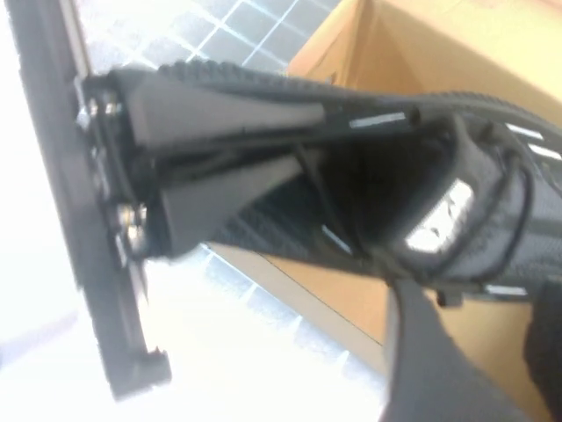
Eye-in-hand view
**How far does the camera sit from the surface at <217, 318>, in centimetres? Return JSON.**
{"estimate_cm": 46.2}

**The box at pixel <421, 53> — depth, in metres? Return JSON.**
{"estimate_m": 0.428}

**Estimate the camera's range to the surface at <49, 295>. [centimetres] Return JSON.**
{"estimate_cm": 47.2}

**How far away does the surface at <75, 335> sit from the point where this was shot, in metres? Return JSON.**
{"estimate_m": 0.460}

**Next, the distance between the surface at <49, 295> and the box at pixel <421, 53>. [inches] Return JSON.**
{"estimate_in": 14.9}

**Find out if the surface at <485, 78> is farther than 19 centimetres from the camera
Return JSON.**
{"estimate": true}

